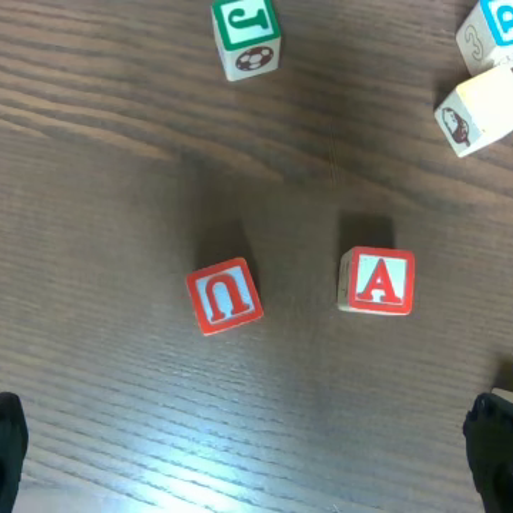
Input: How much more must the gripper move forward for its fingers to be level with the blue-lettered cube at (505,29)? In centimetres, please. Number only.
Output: 18.9
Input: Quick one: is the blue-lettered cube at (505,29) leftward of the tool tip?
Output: no
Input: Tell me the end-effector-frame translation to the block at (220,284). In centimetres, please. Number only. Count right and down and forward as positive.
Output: (-0.9, 3.5, 11.9)
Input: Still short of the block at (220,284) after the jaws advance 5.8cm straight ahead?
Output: yes
